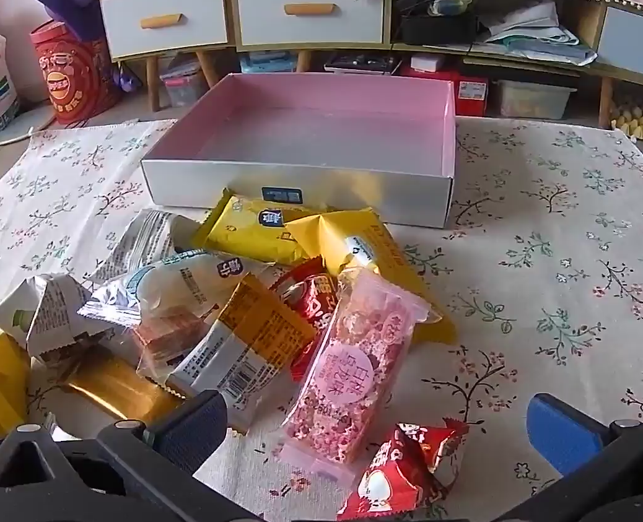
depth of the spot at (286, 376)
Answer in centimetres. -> ~25.3 centimetres.
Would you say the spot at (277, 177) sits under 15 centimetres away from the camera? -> No.
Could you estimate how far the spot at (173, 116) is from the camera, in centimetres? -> ~124.9 centimetres.
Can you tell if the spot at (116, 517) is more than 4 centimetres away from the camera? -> Yes.
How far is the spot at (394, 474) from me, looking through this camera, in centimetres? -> ~17.5 centimetres.
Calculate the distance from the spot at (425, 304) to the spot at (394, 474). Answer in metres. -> ~0.083 metres.
